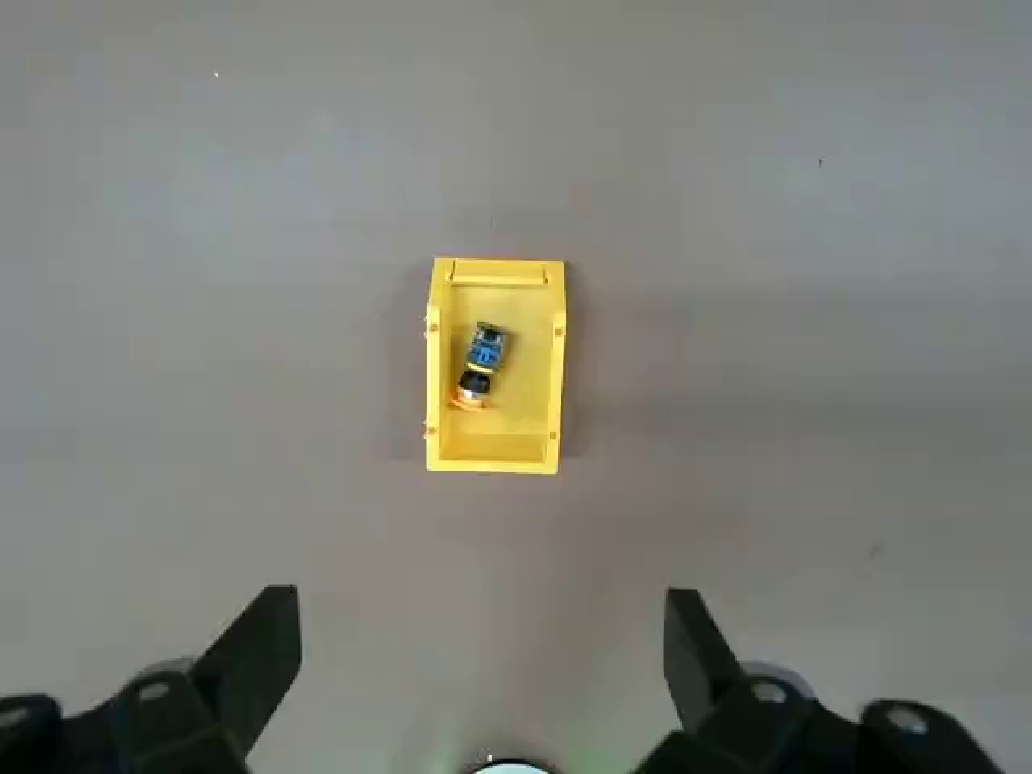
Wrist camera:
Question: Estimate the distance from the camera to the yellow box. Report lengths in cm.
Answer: 60.3

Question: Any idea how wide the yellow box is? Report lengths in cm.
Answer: 11.7

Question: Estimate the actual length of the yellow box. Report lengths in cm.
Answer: 18.9

